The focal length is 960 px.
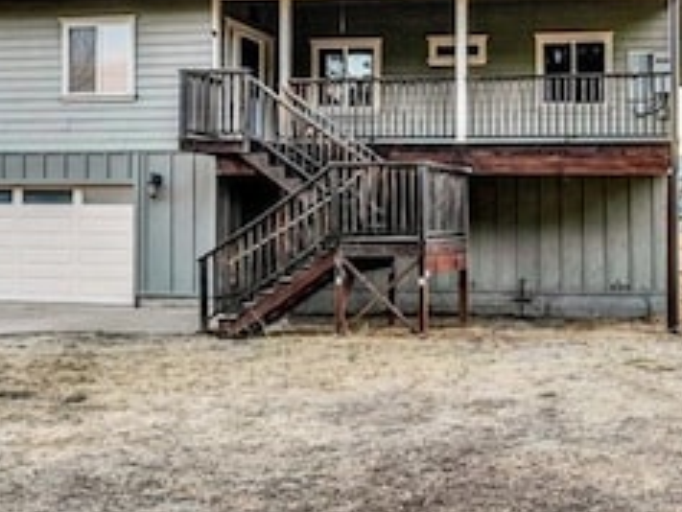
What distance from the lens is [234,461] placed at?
6.42 metres

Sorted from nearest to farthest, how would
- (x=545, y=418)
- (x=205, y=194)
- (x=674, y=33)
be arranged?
(x=545, y=418)
(x=674, y=33)
(x=205, y=194)

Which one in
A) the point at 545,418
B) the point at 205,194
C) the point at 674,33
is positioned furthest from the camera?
the point at 205,194

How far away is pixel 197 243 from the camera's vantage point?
1470 cm

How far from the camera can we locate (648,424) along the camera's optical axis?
6970 millimetres

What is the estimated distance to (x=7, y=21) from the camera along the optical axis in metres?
15.6

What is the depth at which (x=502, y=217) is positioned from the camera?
13796mm

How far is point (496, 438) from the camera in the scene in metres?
6.73

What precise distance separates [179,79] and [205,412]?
21.5 ft

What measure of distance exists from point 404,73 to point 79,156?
503cm

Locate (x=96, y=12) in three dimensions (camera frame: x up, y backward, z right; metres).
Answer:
(3.71, -15.12, -3.59)

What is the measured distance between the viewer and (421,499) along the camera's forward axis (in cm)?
552

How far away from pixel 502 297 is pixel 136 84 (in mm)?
6306

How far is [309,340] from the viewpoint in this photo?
37.5 ft

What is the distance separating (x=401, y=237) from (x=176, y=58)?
5.28m

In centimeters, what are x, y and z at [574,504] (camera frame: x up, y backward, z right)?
(-137, -528, 130)

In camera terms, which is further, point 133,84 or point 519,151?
point 133,84

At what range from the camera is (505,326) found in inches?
494

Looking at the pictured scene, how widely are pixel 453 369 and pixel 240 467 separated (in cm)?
352

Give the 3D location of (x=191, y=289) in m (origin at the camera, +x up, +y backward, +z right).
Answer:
(-0.44, -14.74, -2.08)

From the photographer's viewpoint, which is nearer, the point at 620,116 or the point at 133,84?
the point at 620,116

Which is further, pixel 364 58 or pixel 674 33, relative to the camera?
pixel 364 58

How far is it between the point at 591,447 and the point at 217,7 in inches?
393
